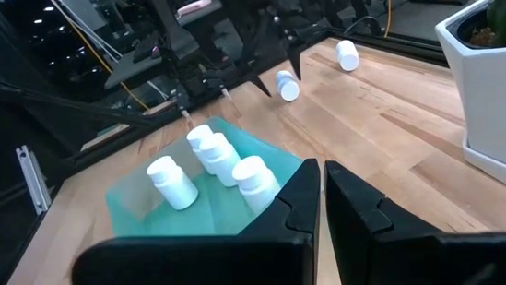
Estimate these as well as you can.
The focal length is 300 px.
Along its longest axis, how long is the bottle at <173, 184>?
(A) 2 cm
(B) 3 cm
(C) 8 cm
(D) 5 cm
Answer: C
